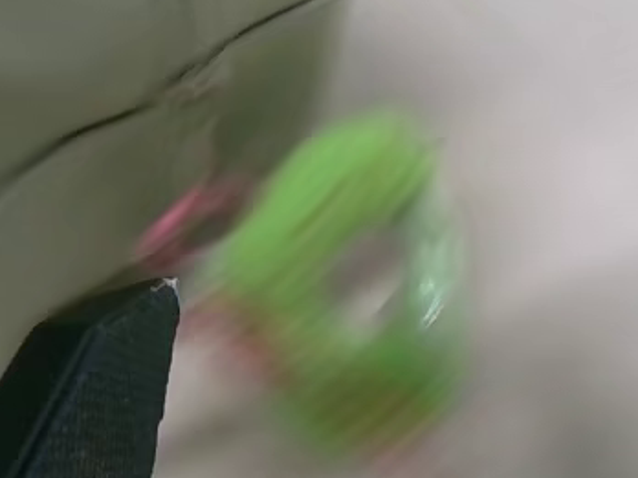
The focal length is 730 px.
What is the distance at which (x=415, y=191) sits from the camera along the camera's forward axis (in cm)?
14.5

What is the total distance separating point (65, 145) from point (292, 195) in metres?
0.041

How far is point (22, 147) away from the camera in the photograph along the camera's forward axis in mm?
117

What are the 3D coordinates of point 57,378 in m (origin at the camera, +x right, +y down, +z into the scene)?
(-0.025, 0.013, 0.071)

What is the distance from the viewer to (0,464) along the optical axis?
62 millimetres

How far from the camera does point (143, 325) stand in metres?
0.090

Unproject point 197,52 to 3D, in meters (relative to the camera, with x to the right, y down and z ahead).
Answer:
(-0.022, -0.033, 0.130)

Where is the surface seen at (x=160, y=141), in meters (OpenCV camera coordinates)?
(-0.030, -0.018, 0.139)

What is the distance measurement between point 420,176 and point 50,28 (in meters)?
0.074

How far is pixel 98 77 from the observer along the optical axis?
0.116 metres

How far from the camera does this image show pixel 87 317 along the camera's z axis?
0.268ft

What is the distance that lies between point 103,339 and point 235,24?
2.96 inches

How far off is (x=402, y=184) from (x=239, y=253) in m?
0.035

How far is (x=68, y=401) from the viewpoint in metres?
0.069

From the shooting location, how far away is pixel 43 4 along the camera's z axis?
10.2 centimetres

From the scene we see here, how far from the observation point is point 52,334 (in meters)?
0.079
